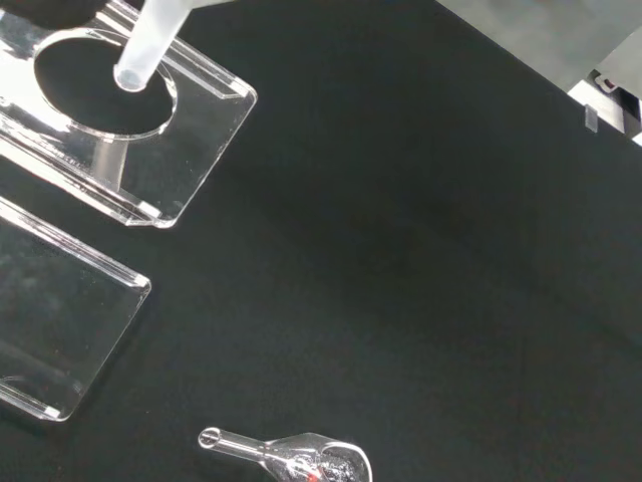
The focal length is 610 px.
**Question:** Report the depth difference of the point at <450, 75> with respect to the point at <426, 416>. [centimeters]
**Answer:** 24.6 cm.

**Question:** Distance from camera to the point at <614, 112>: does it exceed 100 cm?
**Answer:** Yes.

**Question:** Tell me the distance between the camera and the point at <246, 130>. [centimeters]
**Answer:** 49.1 cm.

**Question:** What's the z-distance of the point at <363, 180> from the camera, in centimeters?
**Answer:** 52.6 cm.

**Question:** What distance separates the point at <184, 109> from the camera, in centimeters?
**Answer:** 21.5 cm.

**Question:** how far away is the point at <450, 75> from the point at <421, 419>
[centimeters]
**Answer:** 40.2 cm.

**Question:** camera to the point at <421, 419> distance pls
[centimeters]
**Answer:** 43.0 cm.

